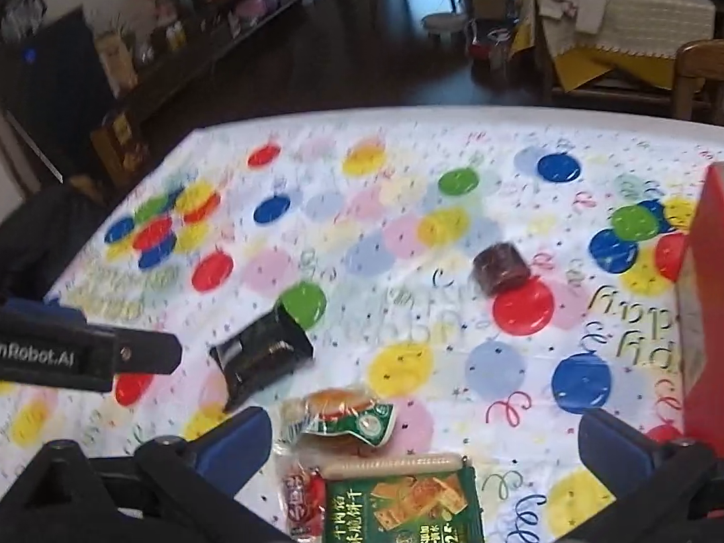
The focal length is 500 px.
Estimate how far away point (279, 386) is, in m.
0.319
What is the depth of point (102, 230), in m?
0.480
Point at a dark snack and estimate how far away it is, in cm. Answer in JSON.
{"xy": [271, 346], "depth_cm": 31.0}
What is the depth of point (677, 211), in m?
0.399
